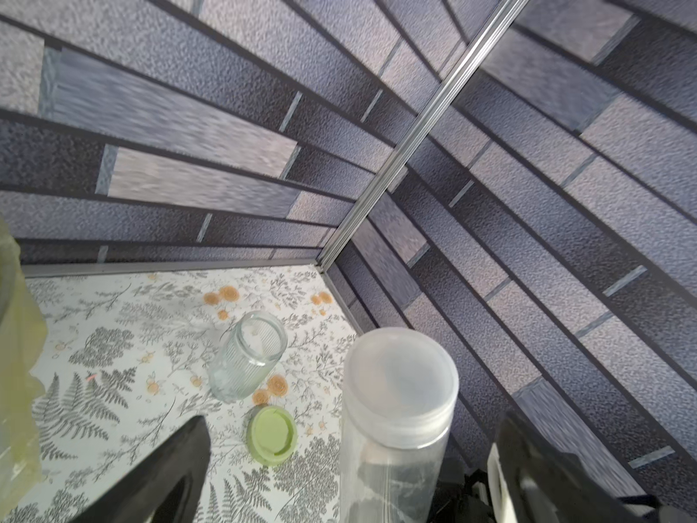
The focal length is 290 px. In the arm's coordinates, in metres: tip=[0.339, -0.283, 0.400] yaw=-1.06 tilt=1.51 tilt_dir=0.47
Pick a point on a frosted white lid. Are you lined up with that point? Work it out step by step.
Frosted white lid: pixel (402, 376)
Where the gripper would land if lowered vertically: below the image
Offset right in the image: about 0.031 m
Offset up in the image: about 0.034 m
Image right, in the arm's axes = (cos(yaw), sin(yaw)) = (cos(-1.06), sin(-1.06)) = (0.489, -0.872)
Image up, in the arm's axes = (-sin(yaw), cos(yaw)) = (0.872, 0.489)
Move = offset right * image right + offset up * image up = 0.031 * (0.489, -0.872) + 0.034 * (0.872, 0.489) = (0.045, -0.010) m
New position = tip + move = (0.339, -0.283) + (0.045, -0.010) = (0.384, -0.293) m
Length of the move = sqrt(0.045^2 + (-0.010)^2) = 0.046 m
Lined up (within 0.02 m)? 0.046 >= 0.02, so no
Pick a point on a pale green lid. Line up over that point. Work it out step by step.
Pale green lid: pixel (271, 433)
Where the gripper would land if lowered vertically: below the image
Offset right in the image: about 0.101 m
Offset up in the image: about 0.209 m
Image right, in the arm's axes = (cos(yaw), sin(yaw)) = (cos(-1.06), sin(-1.06)) = (0.489, -0.872)
Image up, in the arm's axes = (-sin(yaw), cos(yaw)) = (0.872, 0.489)
Move = offset right * image right + offset up * image up = 0.101 * (0.489, -0.872) + 0.209 * (0.872, 0.489) = (0.232, 0.014) m
New position = tip + move = (0.339, -0.283) + (0.232, 0.014) = (0.571, -0.269) m
Length of the move = sqrt(0.232^2 + 0.014^2) = 0.232 m
Lined up already (within 0.02 m)? 0.232 >= 0.02, so no
